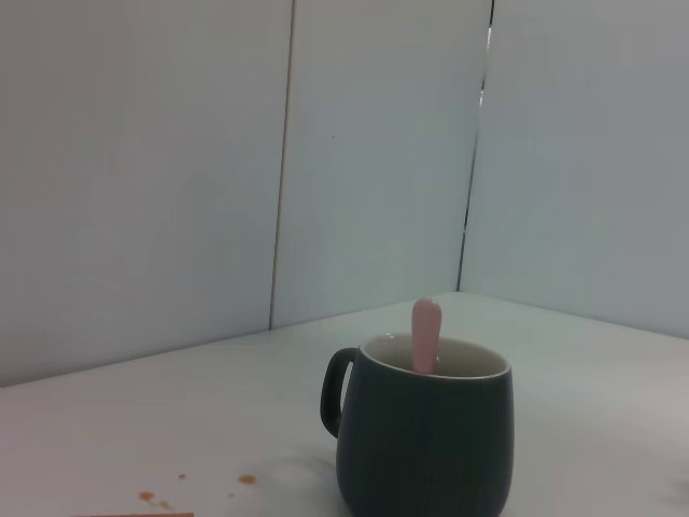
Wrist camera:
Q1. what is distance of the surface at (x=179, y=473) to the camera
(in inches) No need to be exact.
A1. about 15 inches

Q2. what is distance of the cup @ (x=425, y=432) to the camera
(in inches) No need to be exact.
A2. about 12 inches

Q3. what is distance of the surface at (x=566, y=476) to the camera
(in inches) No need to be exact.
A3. about 16 inches

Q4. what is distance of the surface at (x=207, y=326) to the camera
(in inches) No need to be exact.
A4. about 24 inches

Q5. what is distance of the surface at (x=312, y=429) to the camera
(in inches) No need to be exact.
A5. about 18 inches

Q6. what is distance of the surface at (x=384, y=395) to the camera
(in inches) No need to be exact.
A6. about 13 inches

